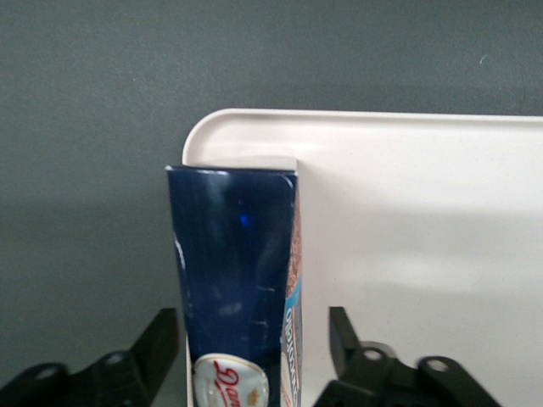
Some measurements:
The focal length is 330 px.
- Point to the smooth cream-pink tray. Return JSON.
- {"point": [407, 220]}
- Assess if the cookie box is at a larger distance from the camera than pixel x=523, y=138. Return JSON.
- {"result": false}
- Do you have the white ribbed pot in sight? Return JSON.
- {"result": false}
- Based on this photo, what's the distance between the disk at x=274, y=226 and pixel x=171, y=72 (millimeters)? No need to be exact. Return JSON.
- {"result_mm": null}
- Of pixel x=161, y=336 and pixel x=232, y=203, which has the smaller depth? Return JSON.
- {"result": "pixel x=232, y=203"}
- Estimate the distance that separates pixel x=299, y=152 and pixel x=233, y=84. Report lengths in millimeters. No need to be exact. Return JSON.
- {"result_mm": 53}
